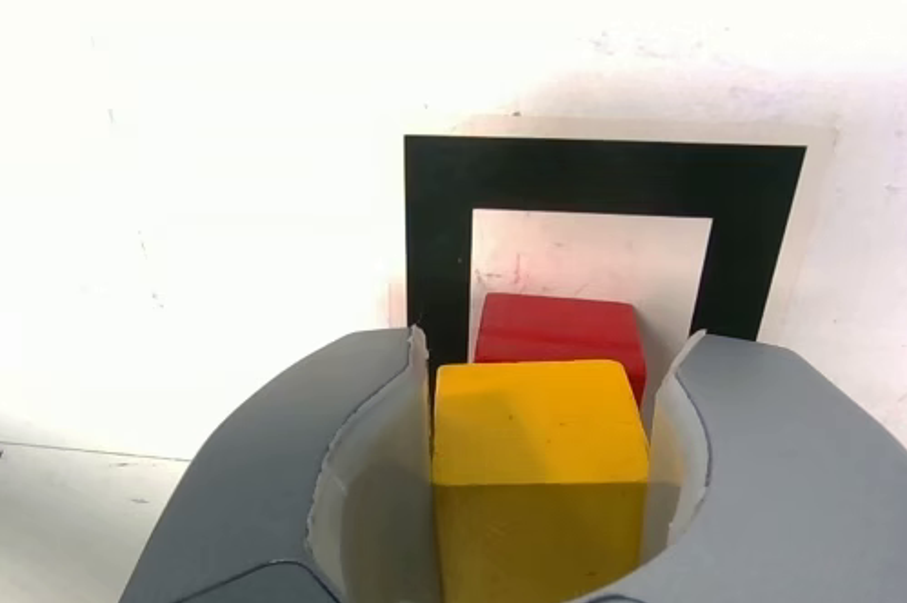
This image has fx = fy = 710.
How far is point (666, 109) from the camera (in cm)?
16.8
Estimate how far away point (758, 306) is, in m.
0.19
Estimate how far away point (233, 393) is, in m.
0.23
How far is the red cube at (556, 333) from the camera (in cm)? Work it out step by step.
True size ≈ 4.3 cm
Edges: (482, 314), (644, 356)
Size in the image = sqrt((644 - 482)^2 + (356 - 314)^2) = 167 px
Distance from the camera = focal length * true size / size in the image = 710 * 4.3 / 167 = 18.3 cm
